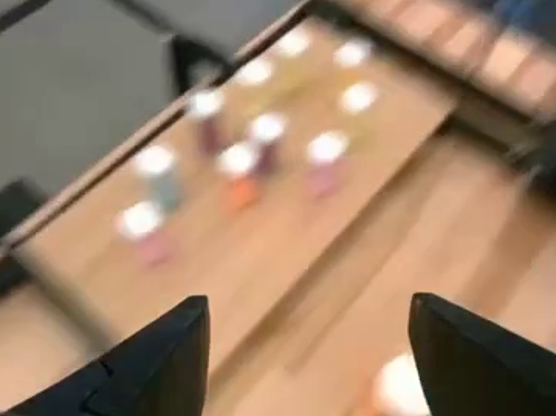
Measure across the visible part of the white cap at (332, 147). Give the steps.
Real size ≈ 3.2 cm
Edges: (307, 147), (346, 147)
Size in pixels = 346 - 307 = 39 px
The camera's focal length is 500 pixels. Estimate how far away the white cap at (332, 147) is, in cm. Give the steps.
Depth = focal length · real size / size in pixels = 500 · 3.2 / 39 = 41.0 cm
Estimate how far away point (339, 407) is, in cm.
41.5
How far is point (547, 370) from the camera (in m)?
0.07
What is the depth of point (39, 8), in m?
1.85
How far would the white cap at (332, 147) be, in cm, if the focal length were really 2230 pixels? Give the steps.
Depth = focal length · real size / size in pixels = 2230 · 3.2 / 39 = 183.0 cm
